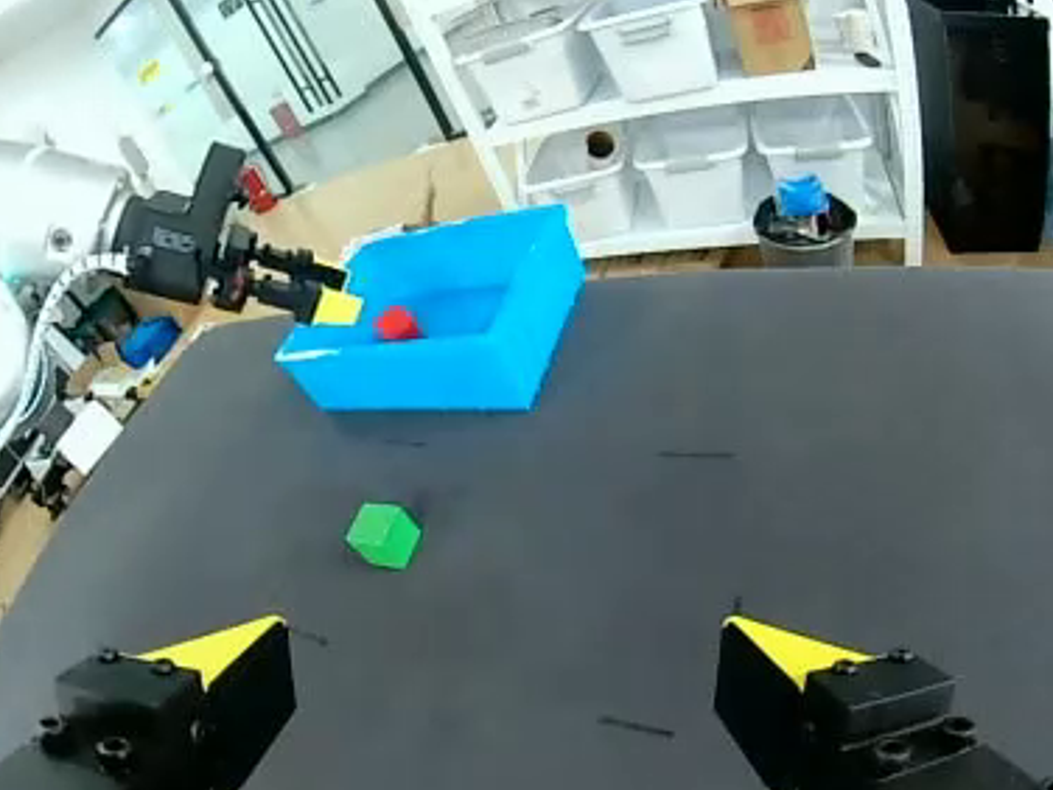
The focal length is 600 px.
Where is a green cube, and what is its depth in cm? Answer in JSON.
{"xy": [385, 536], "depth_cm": 34.9}
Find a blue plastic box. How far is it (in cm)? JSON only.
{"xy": [516, 292], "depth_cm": 39.5}
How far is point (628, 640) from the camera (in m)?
0.278
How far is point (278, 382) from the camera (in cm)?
58.8
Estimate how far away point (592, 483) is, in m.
0.355
